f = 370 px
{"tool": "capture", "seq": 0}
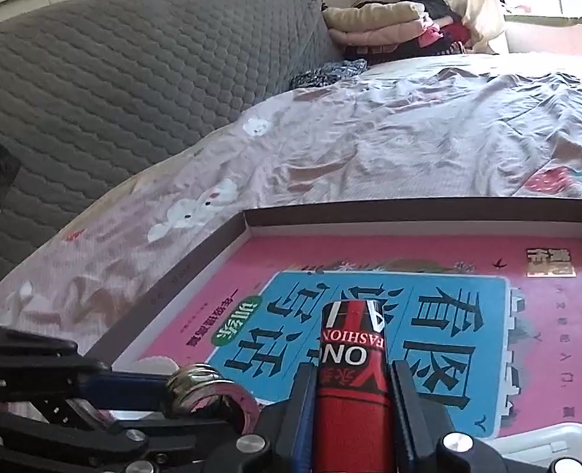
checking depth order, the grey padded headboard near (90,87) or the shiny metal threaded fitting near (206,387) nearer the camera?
shiny metal threaded fitting

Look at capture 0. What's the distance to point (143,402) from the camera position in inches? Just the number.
6.1

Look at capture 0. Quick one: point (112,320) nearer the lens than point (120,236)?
yes

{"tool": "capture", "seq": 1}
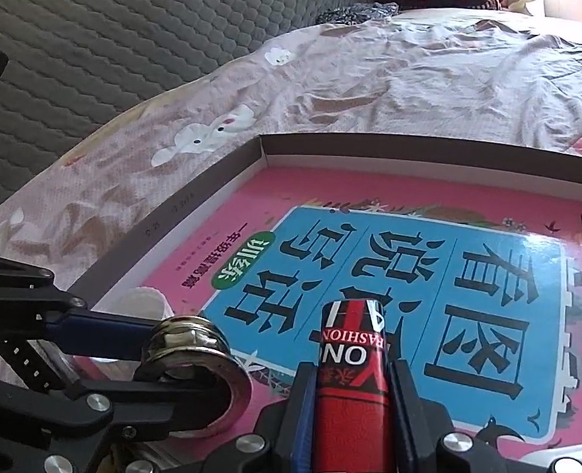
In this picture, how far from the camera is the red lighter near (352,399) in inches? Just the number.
3.9

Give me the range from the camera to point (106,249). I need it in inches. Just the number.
11.6

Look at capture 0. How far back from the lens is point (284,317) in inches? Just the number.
9.1

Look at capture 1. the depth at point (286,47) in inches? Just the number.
29.5

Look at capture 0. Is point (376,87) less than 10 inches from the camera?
no

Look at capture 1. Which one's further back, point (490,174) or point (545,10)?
point (545,10)

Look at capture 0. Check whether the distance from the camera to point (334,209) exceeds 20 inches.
no

